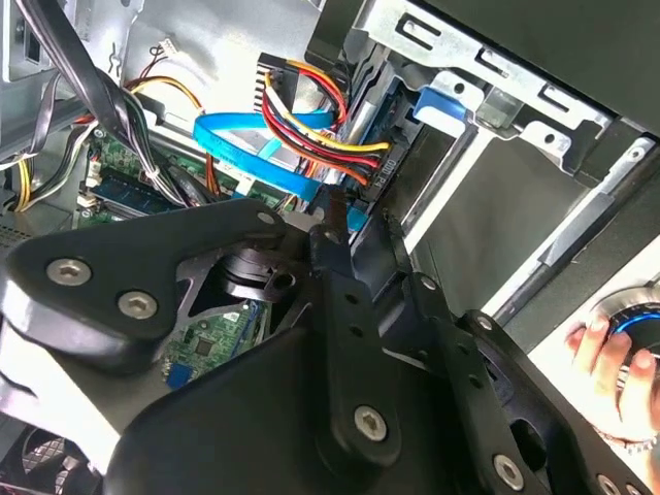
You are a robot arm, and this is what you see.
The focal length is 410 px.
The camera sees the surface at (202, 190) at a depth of 25.0 cm.
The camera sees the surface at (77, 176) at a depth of 31.3 cm.
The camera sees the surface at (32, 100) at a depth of 20.5 cm.
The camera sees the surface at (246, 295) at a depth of 10.5 cm.
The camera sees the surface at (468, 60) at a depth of 11.3 cm.
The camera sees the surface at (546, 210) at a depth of 17.8 cm.
